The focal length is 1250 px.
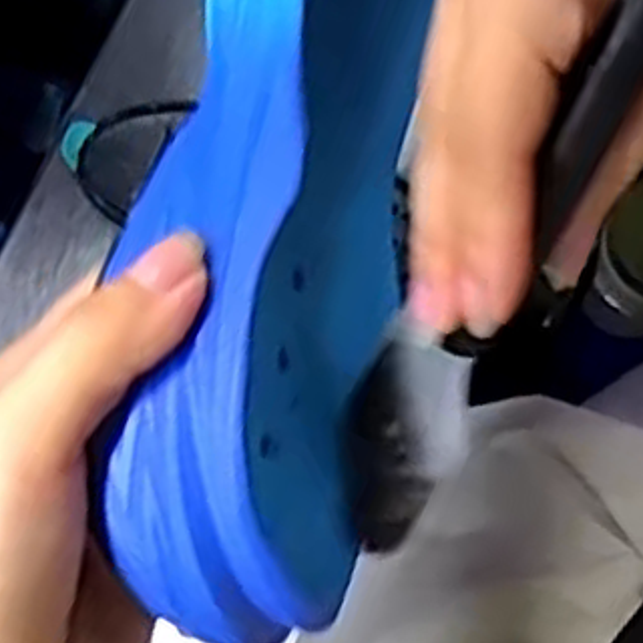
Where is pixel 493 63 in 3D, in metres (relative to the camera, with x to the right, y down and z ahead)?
(0.033, -0.049, 0.237)

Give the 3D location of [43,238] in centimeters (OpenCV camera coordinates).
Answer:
(-15.7, -4.7, 69.4)

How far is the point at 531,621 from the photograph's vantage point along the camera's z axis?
0.418 meters

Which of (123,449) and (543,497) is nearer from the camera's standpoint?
(123,449)

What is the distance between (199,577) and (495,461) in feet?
0.808

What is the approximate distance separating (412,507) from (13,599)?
0.100 m

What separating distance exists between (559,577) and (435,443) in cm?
14.6

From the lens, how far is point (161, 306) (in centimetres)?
24.5

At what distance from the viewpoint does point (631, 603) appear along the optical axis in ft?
1.318

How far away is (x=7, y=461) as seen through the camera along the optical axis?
235 mm

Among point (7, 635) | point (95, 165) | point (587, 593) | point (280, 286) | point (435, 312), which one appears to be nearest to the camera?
point (7, 635)

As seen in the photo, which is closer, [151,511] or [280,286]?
[151,511]

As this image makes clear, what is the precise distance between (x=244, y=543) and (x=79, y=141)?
47.6 cm

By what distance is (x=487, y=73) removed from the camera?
0.239 m

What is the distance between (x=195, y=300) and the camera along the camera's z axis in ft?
0.816

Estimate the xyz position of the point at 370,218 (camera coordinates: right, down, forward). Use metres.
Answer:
(0.014, -0.029, 0.346)

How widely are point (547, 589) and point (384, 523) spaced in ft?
0.458

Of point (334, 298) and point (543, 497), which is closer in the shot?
point (334, 298)

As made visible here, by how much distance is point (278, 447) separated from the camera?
0.297 meters

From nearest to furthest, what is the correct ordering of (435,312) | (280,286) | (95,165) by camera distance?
(435,312), (280,286), (95,165)

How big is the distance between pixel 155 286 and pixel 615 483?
0.235 m

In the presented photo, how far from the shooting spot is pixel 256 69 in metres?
0.288

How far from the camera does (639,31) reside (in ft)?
0.777
